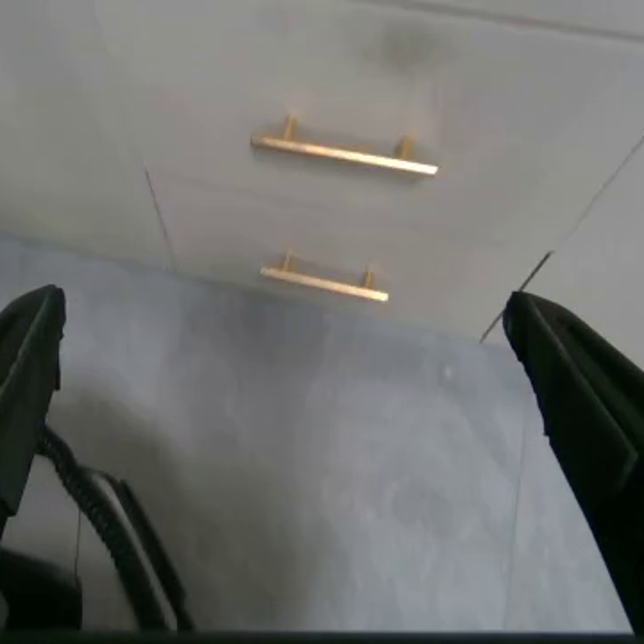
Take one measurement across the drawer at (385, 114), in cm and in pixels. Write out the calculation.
Actual size ≈ 37.7 cm
Edges: (121, 74), (628, 152)
Size in pixels = sqrt((628 - 121)^2 + (152 - 74)^2) = 513 px
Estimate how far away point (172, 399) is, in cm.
81.7
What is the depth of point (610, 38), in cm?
32.9
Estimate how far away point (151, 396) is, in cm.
82.3
